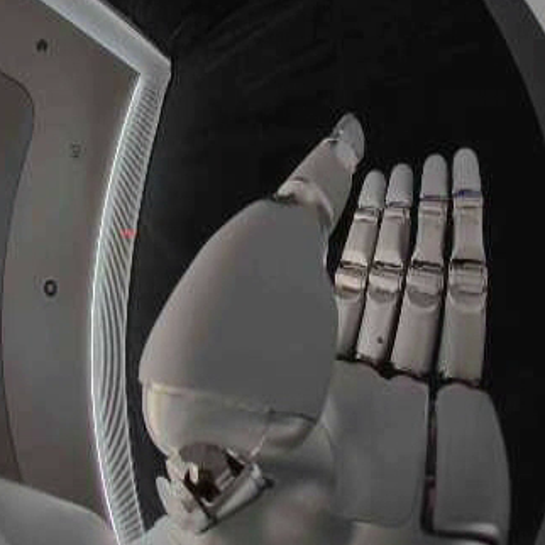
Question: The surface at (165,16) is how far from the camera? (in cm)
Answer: 105.2cm

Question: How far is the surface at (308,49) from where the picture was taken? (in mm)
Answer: 644mm

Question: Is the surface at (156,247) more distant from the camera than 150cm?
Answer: no

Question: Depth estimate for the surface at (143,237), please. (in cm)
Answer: 120.0cm

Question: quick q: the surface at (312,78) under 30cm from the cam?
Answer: no

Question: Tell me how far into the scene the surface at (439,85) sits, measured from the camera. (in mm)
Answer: 395mm

